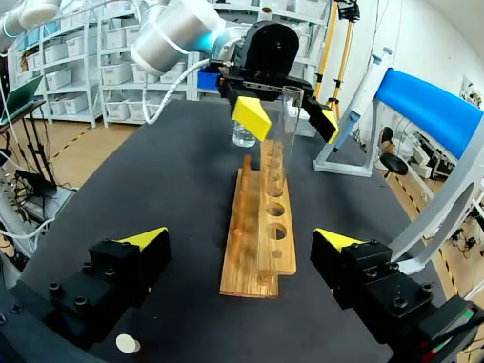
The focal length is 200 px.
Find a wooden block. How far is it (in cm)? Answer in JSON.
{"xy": [277, 243], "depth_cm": 17.6}
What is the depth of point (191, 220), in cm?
29.1
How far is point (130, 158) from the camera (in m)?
0.40
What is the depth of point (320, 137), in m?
0.60
